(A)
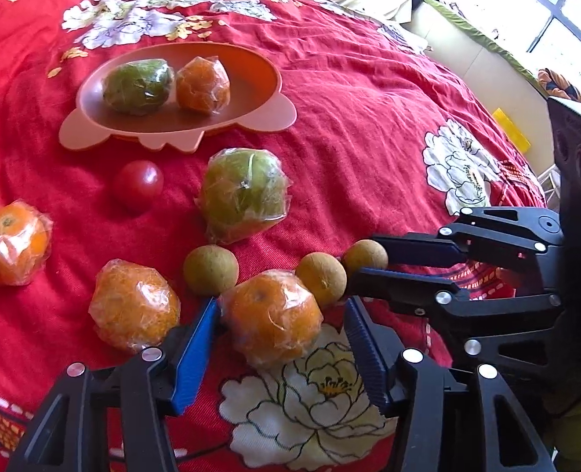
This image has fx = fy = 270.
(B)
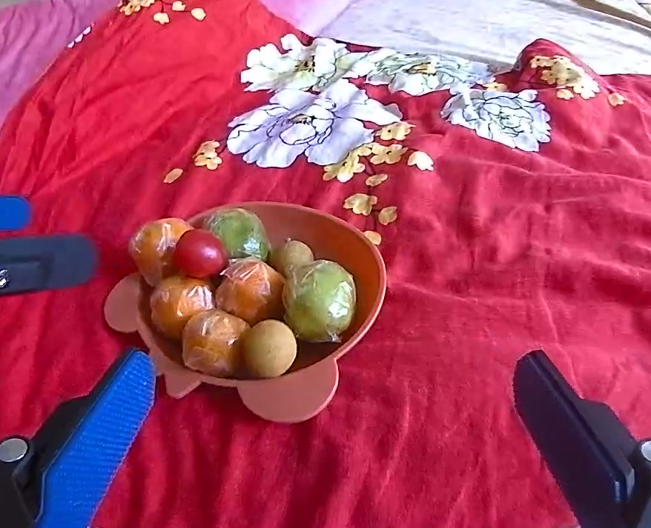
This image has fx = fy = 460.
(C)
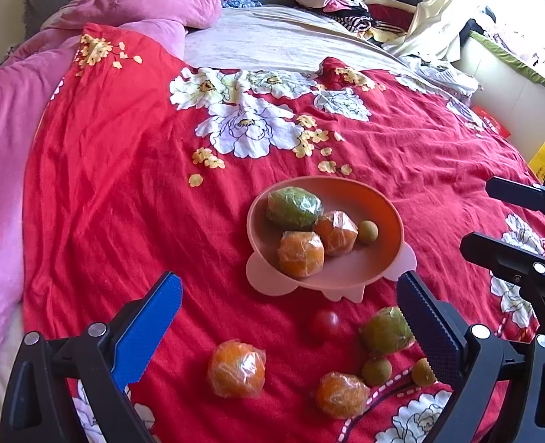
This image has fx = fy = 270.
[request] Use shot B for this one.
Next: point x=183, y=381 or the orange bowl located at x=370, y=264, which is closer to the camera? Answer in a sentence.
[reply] The closer one is point x=183, y=381.
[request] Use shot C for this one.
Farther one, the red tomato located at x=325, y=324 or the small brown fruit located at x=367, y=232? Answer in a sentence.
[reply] I think the small brown fruit.
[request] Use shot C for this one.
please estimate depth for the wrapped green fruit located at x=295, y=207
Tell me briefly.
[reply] 9.8 inches.
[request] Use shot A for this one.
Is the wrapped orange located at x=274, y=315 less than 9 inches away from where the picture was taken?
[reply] yes
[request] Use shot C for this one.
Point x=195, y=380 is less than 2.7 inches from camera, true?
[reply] no
